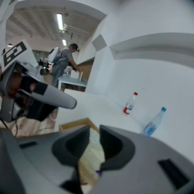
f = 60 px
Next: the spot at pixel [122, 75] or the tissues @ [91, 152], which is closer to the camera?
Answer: the tissues @ [91, 152]
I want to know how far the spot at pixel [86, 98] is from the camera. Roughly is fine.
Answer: 613 mm
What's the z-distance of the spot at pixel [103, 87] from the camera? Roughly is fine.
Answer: 969 mm
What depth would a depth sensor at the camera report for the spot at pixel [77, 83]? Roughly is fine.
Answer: 1252 mm
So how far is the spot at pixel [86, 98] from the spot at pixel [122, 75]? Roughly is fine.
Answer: 510 mm
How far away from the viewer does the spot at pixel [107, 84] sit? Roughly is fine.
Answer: 961 mm
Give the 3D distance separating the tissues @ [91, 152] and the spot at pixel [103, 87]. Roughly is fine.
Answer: 912 mm
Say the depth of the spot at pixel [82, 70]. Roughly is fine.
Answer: 2838 mm
